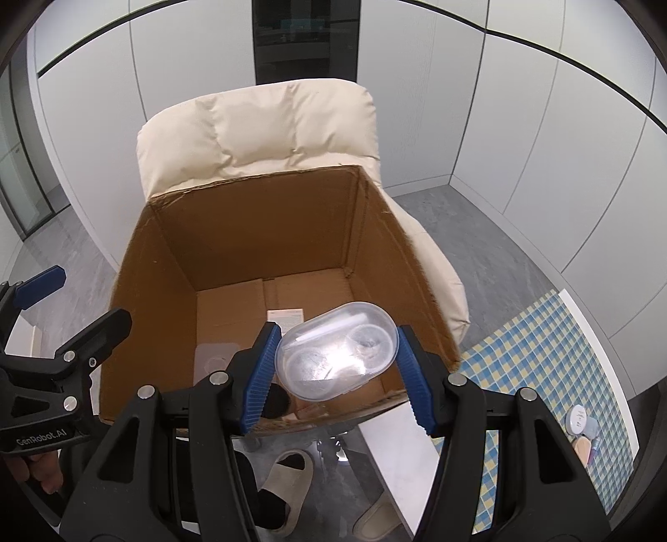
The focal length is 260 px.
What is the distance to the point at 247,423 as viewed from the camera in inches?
2.46

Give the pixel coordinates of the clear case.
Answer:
[336,352]

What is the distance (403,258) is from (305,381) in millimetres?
186

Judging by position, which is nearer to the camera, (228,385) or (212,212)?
(228,385)

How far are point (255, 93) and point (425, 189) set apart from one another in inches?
48.58

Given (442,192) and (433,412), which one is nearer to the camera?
(433,412)

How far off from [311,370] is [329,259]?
0.356 meters

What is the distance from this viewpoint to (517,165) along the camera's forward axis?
98.3 centimetres

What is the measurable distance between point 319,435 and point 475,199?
4.703ft

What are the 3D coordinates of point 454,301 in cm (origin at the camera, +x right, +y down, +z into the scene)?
(16.6, 5.3, 32.8)

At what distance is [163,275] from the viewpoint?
30.0 centimetres

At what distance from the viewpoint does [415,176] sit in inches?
51.78

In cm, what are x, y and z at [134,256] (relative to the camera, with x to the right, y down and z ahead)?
(-22.6, -0.7, 22.3)

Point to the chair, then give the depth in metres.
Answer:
[258, 121], 0.443 metres

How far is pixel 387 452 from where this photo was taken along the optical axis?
250 mm

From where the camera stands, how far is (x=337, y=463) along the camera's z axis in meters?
0.570

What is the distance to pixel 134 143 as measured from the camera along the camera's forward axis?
1.868ft

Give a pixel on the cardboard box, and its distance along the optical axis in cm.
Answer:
(174, 266), 34.5 cm

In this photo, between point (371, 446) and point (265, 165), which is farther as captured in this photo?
point (265, 165)

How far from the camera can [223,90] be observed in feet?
2.009
